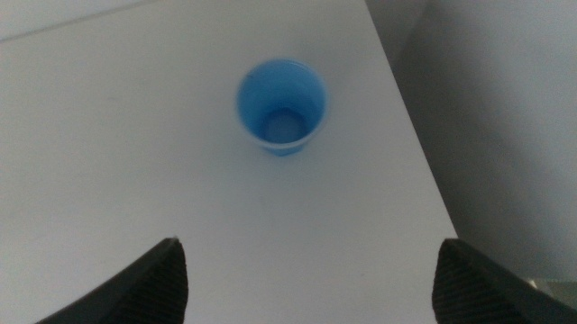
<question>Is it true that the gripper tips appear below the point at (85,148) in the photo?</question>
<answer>Yes.</answer>
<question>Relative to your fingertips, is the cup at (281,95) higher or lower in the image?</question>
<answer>Higher.</answer>
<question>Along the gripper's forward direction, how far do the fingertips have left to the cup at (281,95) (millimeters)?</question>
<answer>246 mm.</answer>
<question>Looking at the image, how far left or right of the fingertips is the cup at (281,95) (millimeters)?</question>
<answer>12 mm left.</answer>
